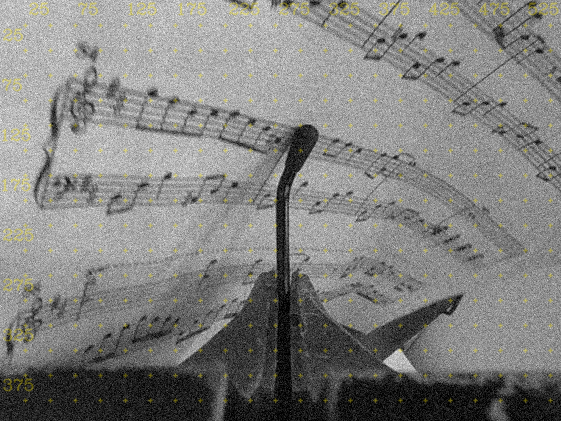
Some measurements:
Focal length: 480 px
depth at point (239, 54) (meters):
0.112
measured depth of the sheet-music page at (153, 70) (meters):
0.109
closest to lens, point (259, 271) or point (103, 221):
point (103, 221)
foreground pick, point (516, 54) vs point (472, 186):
point (516, 54)
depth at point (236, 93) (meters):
0.119
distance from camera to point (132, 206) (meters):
0.132
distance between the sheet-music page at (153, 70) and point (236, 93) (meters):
0.021
